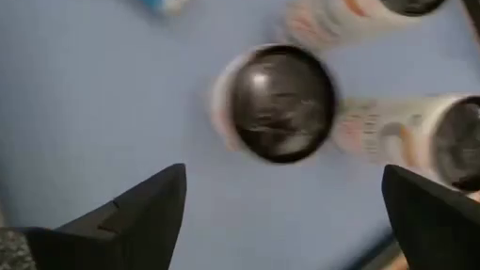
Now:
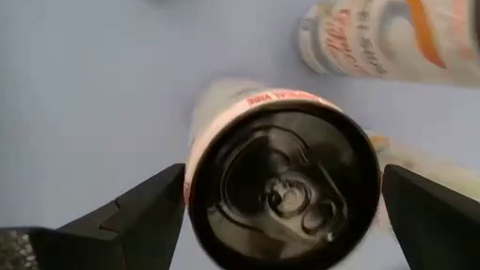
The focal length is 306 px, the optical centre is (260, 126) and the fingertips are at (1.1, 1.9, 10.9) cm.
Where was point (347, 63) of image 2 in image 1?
[313, 38]
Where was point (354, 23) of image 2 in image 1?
[310, 6]
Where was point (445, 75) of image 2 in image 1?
[369, 23]
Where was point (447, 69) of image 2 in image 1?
[368, 17]
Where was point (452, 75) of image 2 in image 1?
[373, 21]
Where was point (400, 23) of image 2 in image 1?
out of view
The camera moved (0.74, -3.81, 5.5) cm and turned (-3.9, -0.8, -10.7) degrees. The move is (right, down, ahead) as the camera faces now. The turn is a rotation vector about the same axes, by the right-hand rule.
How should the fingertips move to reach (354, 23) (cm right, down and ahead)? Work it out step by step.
Same point in image 1: (310, 6)
Lens distortion: small
With the camera's turn undone = (310, 6) rotated by (3.9, 0.8, 10.7) degrees = (340, -7)
Disparity in y = -7 - 23 = -30 px
Pixels from centre = -7 - 126 = -133 px
Depth = (focal length * move down - pixels from centre * move ahead) / disparity = (306 * (-3.81) - (-133) * 5.5) / (-30) = (-1165.86 - (-731.5)) / (-30) = -434.36 / (-30) = 14.5 cm
Right of the camera = (x - centre x) * depth / focal length = (354 - 260) * 14.5 / 306 = 4.5 cm
Down from the camera = (y - centre y) * depth / focal length = (23 - 126) * 14.5 / 306 = -4.9 cm
From the fingertips = (right, down, depth) - fingertips = (4.5, -4.9, 14.5) - (1.1, 1.9, 10.9) = (3.4, -6.8, 3.6) cm
Would closing now pinch that exact spot? no
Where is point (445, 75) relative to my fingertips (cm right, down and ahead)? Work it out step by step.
Same point in image 1: (369, 23)
Lens distortion: small
With the camera's turn undone = (369, 23) rotated by (3.9, 0.8, 10.7) degrees = (396, 22)
Disparity in y = 22 - 75 = -53 px
Pixels from centre = 22 - 126 = -104 px
Depth = (focal length * move down - pixels from centre * move ahead) / disparity = (306 * (-3.81) - (-104) * 5.5) / (-53) = (-1165.86 - (-572)) / (-53) = -593.86 / (-53) = 11.2 cm
Right of the camera = (x - centre x) * depth / focal length = (445 - 260) * 11.2 / 306 = 6.8 cm
Down from the camera = (y - centre y) * depth / focal length = (75 - 126) * 11.2 / 306 = -1.9 cm
From the fingertips = (right, down, depth) - fingertips = (6.8, -1.9, 11.2) - (1.1, 1.9, 10.9) = (5.7, -3.8, 0.3) cm
Would closing now pinch that exact spot? no
